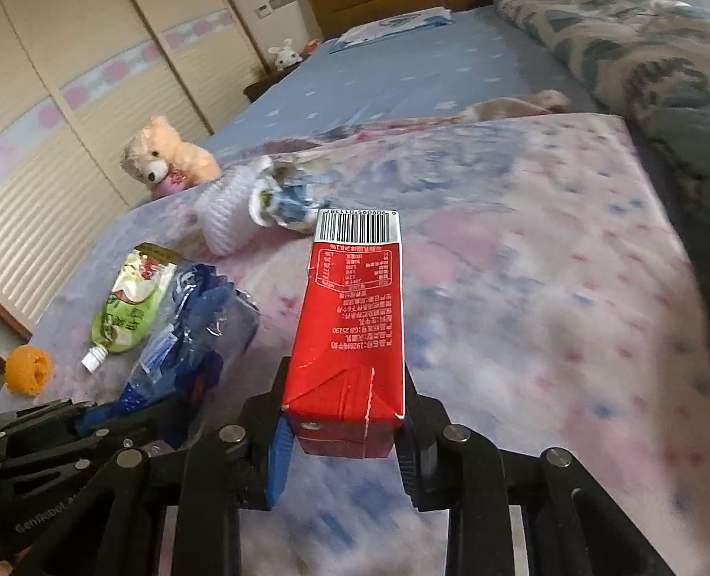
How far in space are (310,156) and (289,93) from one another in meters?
0.933

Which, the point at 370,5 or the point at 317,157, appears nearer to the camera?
the point at 317,157

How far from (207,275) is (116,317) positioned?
180 millimetres

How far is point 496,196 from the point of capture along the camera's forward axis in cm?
23.1

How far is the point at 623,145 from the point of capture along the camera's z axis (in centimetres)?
22.7

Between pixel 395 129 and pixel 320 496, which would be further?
pixel 395 129

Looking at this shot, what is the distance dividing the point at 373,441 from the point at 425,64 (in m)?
1.027

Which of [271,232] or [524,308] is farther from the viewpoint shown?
[271,232]

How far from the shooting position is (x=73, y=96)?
40.32 inches

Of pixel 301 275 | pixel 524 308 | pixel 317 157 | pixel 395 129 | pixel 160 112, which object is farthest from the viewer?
pixel 160 112

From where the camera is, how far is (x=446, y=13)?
1384 millimetres

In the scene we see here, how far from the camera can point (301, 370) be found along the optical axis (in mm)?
92

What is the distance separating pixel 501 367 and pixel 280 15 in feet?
8.655

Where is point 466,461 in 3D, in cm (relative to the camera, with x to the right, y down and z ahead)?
(2.5, 3.9, 6.8)

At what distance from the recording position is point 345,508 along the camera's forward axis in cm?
12.9

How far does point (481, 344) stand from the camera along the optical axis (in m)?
0.161

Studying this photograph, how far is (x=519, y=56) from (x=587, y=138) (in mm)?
687

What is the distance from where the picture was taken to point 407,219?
24.9 centimetres

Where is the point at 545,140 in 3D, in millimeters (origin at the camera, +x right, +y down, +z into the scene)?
(171, -130, 258)

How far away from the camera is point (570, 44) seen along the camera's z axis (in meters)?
0.488

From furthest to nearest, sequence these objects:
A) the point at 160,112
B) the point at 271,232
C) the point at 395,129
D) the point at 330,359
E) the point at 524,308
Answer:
the point at 160,112 > the point at 395,129 > the point at 271,232 > the point at 524,308 > the point at 330,359

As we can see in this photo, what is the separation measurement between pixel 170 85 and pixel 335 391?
214.2cm

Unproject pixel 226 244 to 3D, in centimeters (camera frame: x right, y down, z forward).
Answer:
(-11.6, -3.9, 30.0)
